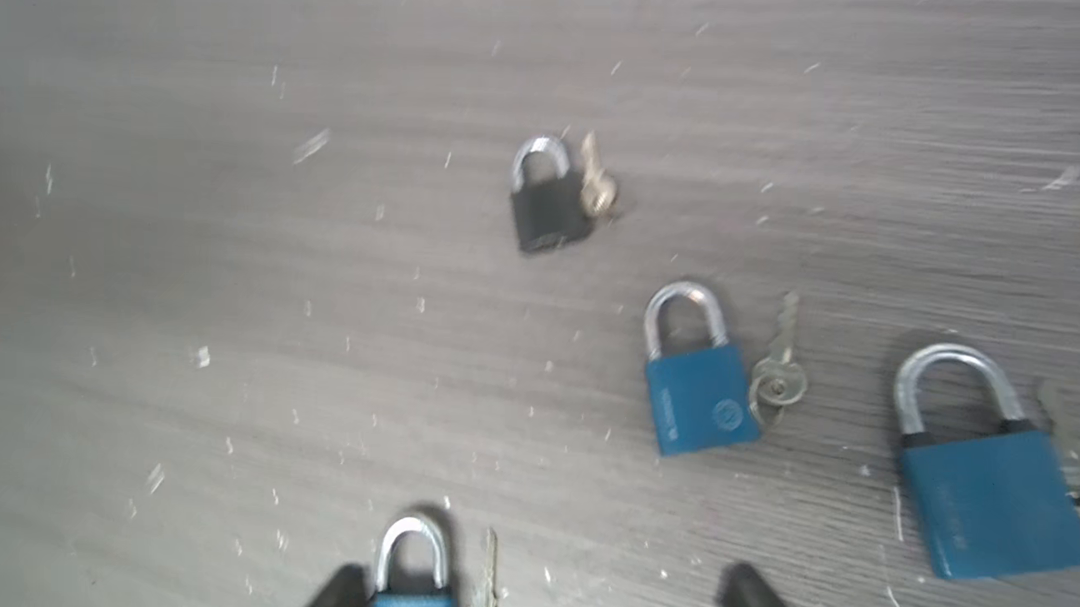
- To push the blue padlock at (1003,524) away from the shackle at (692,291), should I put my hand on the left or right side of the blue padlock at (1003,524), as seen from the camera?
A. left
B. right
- A. left
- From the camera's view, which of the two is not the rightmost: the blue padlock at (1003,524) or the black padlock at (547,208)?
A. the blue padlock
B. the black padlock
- B. the black padlock
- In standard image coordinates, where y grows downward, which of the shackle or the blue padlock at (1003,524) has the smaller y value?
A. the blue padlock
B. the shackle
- B. the shackle
